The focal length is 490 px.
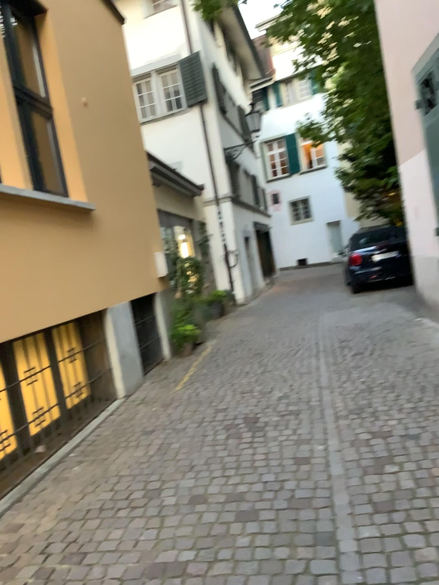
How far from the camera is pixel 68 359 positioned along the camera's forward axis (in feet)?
14.3

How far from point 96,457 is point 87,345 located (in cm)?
132

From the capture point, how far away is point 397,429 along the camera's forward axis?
334cm

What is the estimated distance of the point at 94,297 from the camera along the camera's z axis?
497cm

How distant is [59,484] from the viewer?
3.29 metres

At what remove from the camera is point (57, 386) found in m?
4.18

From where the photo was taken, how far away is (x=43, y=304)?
398cm

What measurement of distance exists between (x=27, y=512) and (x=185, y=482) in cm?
96

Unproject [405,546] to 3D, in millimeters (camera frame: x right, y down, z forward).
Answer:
(809, 1130, 2127)

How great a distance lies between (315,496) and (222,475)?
0.65m

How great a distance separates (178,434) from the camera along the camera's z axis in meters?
3.93

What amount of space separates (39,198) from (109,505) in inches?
100

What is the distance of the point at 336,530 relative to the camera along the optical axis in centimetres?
233

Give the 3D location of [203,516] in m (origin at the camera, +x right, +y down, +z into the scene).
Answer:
(-0.08, 1.23, 2.62)

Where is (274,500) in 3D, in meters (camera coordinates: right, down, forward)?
(0.31, 1.17, 2.68)

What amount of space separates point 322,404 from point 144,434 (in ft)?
4.95

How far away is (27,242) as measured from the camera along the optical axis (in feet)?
12.8
